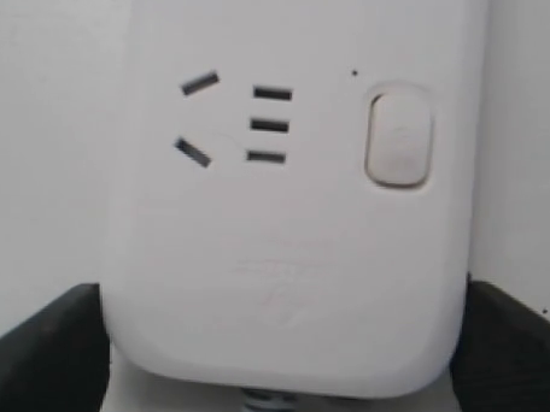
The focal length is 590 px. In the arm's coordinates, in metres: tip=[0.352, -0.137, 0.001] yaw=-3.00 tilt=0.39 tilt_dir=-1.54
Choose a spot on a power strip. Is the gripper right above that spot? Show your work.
Power strip: at (293, 230)
Spot straight below the gripper: (285, 349)
Gap right in the image ≈ 0.000 m
Gap up in the image ≈ 0.024 m
Image right, in the arm's axes = (cos(yaw), sin(yaw)) = (cos(-3.00), sin(-3.00)) = (-0.990, -0.141)
Image up, in the arm's axes = (-sin(yaw), cos(yaw)) = (0.141, -0.990)
Move = gap right × image right + gap up × image up = 0.000 × (-0.990, -0.141) + 0.024 × (0.141, -0.990) = (0.003, -0.024) m
Target = tip + move = (0.352, -0.137) + (0.003, -0.024) = (0.355, -0.161) m
Length of the move = √(0.003² + (-0.024)²) = 0.024 m
Lined up (within 0.02 m)? 0.024 ≥ 0.02, so no
